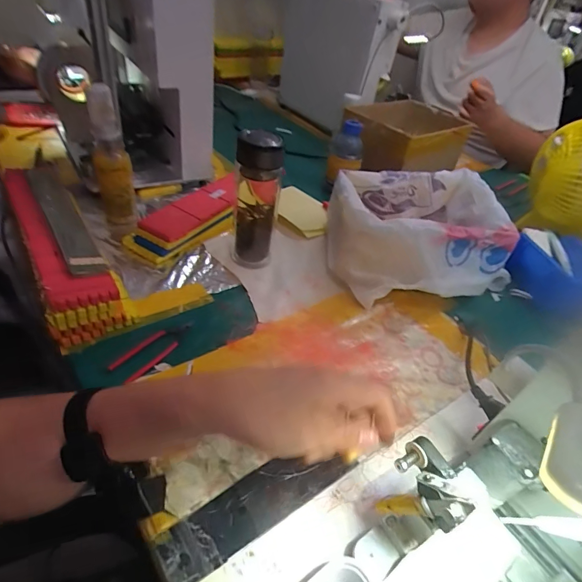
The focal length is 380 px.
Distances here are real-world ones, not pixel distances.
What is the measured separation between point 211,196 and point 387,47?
78.9 centimetres

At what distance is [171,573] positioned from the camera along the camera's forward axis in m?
0.317

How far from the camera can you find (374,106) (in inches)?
44.03

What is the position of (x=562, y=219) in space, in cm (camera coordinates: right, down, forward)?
(59.2, -15.5, 83.4)

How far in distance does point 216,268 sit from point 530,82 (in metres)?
1.437

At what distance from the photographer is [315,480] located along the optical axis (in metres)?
0.382

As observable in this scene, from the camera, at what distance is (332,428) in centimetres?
28.5

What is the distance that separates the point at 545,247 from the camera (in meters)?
0.745

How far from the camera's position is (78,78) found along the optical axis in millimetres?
1136

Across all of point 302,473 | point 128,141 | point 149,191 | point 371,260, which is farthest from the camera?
point 128,141

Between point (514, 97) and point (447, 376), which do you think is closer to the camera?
point (447, 376)

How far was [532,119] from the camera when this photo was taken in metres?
1.530

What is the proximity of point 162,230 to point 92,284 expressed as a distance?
0.179 meters

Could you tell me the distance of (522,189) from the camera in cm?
111.6

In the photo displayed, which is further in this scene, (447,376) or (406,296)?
(406,296)

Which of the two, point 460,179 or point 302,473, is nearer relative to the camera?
point 302,473

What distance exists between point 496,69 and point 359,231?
1314mm

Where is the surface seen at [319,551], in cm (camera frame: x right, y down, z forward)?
(2.5, 22.8, 33.3)

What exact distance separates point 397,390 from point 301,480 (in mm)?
173

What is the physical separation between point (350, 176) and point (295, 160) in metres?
0.514

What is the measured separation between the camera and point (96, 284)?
49.0cm

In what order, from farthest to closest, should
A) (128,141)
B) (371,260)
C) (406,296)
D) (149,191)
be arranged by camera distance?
1. (128,141)
2. (149,191)
3. (406,296)
4. (371,260)

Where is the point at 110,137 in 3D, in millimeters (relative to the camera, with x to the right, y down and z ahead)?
(-329, -280, 695)
